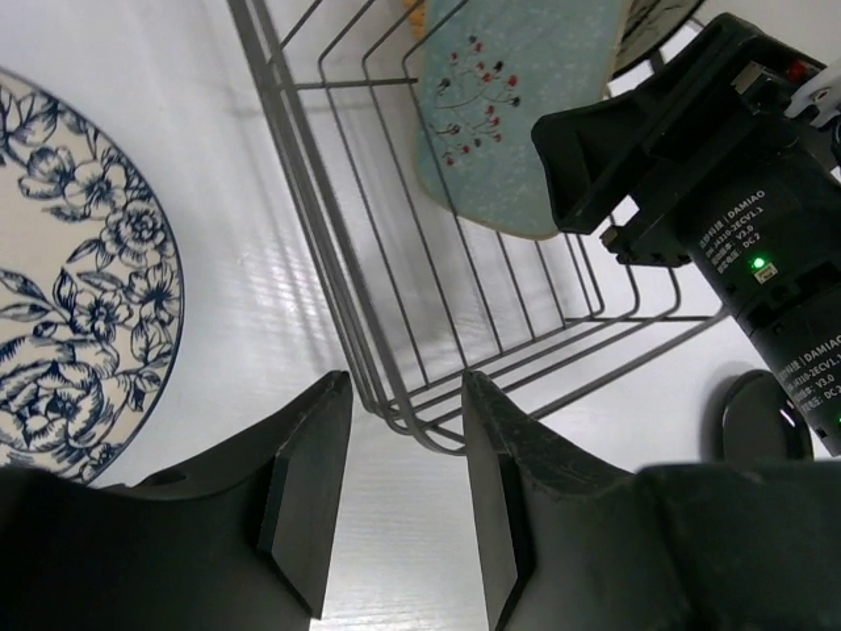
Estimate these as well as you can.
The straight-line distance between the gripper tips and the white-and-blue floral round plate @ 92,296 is 17.9 cm.
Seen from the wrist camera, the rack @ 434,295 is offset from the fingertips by 1.3 cm right.
